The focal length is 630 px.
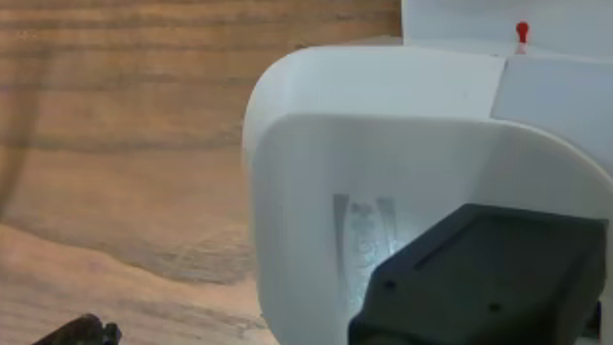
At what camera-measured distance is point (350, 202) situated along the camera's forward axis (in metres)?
0.08

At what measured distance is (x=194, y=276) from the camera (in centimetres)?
18.3

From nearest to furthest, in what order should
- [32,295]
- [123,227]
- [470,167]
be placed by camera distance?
1. [470,167]
2. [123,227]
3. [32,295]

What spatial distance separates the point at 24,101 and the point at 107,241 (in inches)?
1.91

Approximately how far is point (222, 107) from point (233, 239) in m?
0.04

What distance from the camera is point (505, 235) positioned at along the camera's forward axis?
0.195 ft

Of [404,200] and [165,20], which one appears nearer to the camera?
[404,200]

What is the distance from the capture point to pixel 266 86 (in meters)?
0.09

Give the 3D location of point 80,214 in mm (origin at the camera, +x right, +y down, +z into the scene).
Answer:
(-66, 12, 201)

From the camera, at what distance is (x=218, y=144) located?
6.54 inches

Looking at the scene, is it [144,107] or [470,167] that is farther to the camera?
[144,107]

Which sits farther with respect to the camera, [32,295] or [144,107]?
[32,295]

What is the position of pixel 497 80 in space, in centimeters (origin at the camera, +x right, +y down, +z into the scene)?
(2.2, -1.1, 7.0)

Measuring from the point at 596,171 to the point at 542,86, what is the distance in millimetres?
12

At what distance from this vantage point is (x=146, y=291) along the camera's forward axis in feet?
0.64

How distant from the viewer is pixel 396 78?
0.07 meters

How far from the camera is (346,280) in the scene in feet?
0.27

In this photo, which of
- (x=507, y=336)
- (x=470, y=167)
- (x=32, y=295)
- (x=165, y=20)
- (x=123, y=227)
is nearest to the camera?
(x=507, y=336)

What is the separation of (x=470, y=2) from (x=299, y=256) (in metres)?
0.05

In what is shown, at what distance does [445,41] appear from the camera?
10.0cm

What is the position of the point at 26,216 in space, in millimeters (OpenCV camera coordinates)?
(-87, 13, 215)

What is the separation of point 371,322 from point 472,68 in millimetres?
38
